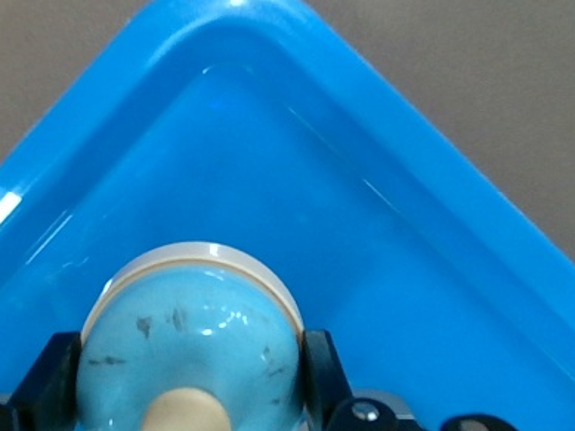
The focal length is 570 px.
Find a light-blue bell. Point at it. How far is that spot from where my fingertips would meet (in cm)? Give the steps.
Where the fingertips would meet: pixel (190, 354), depth ≈ 16.4 cm
Light-blue bell: pixel (188, 359), depth ≈ 12.3 cm
Ahead = object depth - fingertip depth = 12.3 - 16.4 = -4.1 cm
Right of the fingertips ≈ 0.2 cm
Down from the fingertips ≈ -1.4 cm
Straight-line distance = √(ahead² + right² + down²) = √((-4.1)² + 0.2² + (-1.4)²) = 4.3 cm
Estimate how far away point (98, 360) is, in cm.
12.9
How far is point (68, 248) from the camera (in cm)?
20.3
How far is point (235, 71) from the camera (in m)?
0.196
